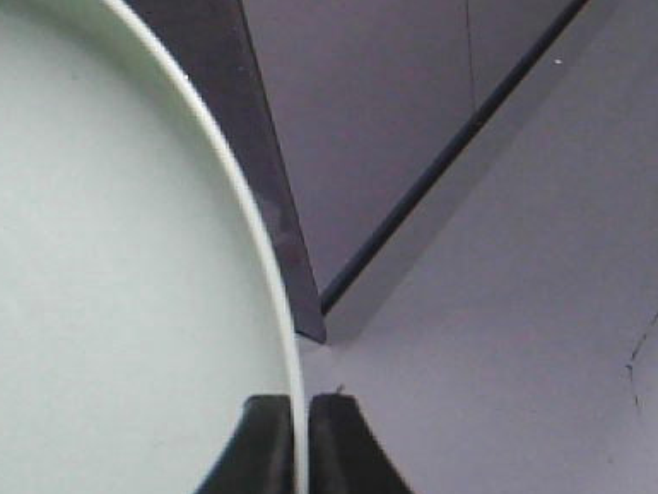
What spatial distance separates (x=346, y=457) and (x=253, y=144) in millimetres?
1124

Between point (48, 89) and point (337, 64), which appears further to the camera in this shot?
point (337, 64)

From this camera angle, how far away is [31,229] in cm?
15.5

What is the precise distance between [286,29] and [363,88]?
23.8cm

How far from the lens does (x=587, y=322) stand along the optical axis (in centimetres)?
143.3

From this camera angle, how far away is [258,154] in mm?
1215

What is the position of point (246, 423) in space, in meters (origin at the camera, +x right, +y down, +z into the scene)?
(-0.010, 0.022, 0.104)

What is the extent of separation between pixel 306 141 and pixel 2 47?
3.637 feet

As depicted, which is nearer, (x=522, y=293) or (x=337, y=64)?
(x=337, y=64)

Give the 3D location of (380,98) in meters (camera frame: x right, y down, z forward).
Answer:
(0.084, -0.247, 1.397)

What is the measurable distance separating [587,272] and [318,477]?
1.487 metres

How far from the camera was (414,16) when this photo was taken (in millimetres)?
1408

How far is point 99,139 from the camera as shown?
15.3 centimetres

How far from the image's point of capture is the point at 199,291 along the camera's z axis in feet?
0.487

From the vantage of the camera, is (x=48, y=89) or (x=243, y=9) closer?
(x=48, y=89)

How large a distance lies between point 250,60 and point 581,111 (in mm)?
994

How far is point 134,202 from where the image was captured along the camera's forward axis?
0.497 ft

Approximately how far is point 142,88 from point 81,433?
0.063m

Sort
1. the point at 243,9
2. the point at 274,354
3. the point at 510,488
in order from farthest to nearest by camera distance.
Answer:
1. the point at 510,488
2. the point at 243,9
3. the point at 274,354

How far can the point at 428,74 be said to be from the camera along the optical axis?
59.50 inches

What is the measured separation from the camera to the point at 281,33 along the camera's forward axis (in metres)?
1.128

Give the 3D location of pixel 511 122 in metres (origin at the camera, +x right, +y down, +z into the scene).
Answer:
(0.400, -0.274, 1.864)

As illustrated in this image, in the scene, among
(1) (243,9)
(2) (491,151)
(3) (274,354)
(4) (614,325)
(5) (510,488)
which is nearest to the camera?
(3) (274,354)
